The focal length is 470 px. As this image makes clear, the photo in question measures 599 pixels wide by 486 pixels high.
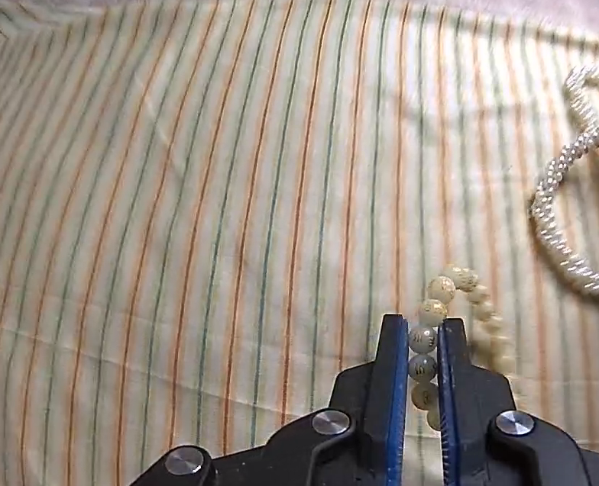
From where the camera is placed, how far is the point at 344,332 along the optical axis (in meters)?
0.156

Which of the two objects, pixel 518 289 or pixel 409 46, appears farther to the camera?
pixel 409 46

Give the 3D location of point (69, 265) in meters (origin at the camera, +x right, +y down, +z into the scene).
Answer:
(-0.087, 0.009, 0.161)

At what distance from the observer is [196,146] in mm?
181

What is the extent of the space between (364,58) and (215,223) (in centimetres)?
10.1

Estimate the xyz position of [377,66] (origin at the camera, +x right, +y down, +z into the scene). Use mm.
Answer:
(33, -79, 199)

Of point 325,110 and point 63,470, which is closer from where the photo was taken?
point 63,470

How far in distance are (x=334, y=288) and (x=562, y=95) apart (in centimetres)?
15.2

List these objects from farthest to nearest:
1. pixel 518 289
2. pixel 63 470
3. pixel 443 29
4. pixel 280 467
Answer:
pixel 443 29 → pixel 518 289 → pixel 63 470 → pixel 280 467

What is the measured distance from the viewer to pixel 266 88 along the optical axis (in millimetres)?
193

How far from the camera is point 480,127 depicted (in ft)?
0.623

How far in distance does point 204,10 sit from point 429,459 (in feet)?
0.708

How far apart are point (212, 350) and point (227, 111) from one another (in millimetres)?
95

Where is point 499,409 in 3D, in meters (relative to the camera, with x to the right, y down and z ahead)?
(0.037, 0.033, 0.080)

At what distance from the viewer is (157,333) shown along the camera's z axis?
154mm

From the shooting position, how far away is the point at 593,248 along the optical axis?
0.169 metres

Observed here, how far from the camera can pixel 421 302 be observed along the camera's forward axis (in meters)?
0.160

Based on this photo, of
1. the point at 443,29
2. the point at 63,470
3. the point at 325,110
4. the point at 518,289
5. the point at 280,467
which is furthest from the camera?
the point at 443,29

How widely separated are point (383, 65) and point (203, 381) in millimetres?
151

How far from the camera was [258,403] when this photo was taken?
0.147 meters

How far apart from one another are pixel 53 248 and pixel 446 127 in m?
0.168

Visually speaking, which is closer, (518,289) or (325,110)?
(518,289)

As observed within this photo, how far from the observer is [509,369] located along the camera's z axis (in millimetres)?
150
